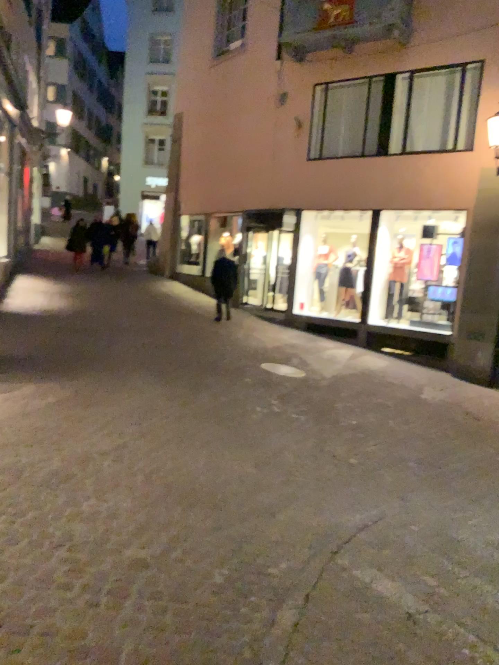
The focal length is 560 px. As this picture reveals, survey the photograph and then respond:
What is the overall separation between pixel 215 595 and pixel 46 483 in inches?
54.7

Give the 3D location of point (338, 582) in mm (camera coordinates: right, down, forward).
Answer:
(448, 1287, 2805)

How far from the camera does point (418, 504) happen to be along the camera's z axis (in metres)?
4.39

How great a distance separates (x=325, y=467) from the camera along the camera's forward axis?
472cm

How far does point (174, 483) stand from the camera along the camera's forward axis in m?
3.69

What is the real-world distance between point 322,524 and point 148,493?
1115 mm

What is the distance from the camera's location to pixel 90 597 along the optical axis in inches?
90.4

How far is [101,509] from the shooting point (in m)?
3.12

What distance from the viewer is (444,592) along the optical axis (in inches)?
114

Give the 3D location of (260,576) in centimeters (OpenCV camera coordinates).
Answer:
(6, 122, 272)

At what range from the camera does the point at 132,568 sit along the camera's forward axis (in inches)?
101

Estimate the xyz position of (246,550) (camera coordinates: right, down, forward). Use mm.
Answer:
(-9, 1198, 2973)

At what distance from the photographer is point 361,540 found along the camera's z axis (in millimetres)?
3420

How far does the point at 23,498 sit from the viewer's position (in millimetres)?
3102
